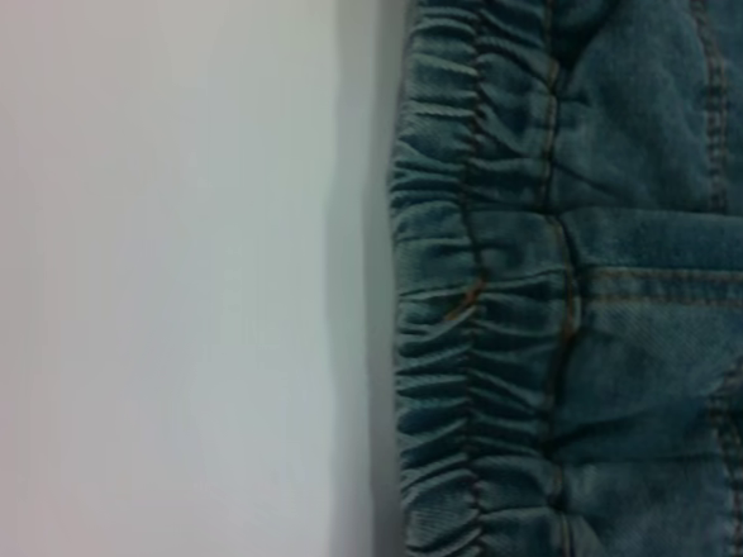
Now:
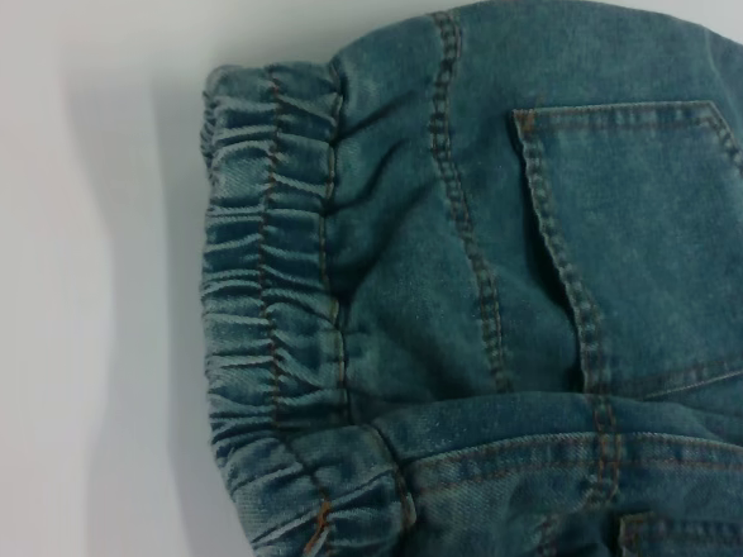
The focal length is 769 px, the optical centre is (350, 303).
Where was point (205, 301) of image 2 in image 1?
[413, 39]
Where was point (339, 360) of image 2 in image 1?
[549, 127]
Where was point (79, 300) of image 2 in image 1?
[282, 17]
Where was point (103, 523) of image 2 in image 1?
[295, 258]
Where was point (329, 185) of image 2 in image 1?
out of view
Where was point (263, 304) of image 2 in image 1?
[475, 52]
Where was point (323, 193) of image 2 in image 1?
out of view
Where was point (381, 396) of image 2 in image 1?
[589, 178]
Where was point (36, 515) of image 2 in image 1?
[230, 237]
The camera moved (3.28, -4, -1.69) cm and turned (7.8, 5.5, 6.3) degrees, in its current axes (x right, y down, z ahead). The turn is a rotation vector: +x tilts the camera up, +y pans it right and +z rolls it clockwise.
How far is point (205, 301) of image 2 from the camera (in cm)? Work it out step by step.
Match in image 1: (413, 39)
Lens distortion: small
Corrected for the turn = (413, 39) rotated by (-7.8, -5.5, -6.3) degrees = (316, 151)
Parallax in y = 151 − 301 = -150 px
Pixels from centre = 151 − 303 = -152 px
Depth = (focal length × move down − pixels from centre × move ahead) ÷ parallax = (769 × (-4) − (-152) × (-1.69)) ÷ (-150) = (-3076 − 256.88) ÷ (-150) = -3332.88 ÷ (-150) = 22.2 cm
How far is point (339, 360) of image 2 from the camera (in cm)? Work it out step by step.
Match in image 1: (549, 127)
Lens distortion: small
Corrected for the turn = (549, 127) rotated by (-7.8, -5.5, -6.3) degrees = (454, 221)
Parallax in y = 221 − 360 = -139 px
Pixels from centre = 221 − 303 = -82 px
Depth = (focal length × move down − pixels from centre × move ahead) ÷ parallax = (769 × (-4) − (-82) × (-1.69)) ÷ (-139) = (-3076 − 138.58) ÷ (-139) = -3214.58 ÷ (-139) = 23.1 cm
